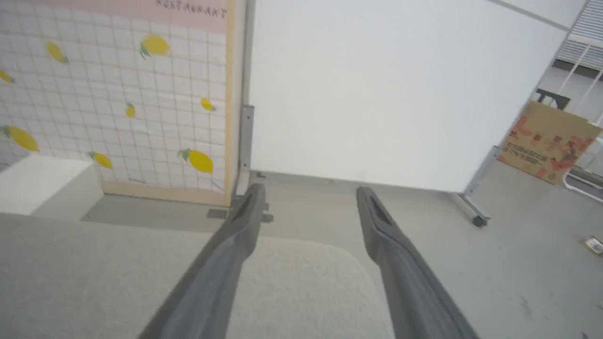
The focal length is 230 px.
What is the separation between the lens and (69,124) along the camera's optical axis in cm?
71.3

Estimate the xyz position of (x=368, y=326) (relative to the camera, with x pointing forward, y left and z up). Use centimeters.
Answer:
(30.9, -9.1, -21.5)

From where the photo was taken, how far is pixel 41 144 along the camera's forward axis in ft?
2.449

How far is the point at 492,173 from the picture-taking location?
1582 mm

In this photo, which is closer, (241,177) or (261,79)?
(261,79)

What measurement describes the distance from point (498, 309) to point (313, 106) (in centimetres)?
94.3

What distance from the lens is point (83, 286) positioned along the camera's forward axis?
27.1 cm

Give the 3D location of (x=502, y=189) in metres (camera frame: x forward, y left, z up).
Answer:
(1.407, -1.252, -0.133)

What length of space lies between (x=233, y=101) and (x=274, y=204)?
45.4cm

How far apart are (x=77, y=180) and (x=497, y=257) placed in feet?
5.183

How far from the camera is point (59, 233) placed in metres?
0.330

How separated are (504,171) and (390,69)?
1.476 meters

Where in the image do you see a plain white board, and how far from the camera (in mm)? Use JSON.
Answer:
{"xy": [377, 94], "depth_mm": 886}

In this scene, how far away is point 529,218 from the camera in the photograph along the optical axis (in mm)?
1192

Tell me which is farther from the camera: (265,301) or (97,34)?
(97,34)

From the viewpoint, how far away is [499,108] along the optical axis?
92.1cm

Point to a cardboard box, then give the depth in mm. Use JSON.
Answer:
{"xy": [549, 141], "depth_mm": 1462}

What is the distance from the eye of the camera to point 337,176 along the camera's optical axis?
1.090m

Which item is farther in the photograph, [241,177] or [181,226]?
[241,177]
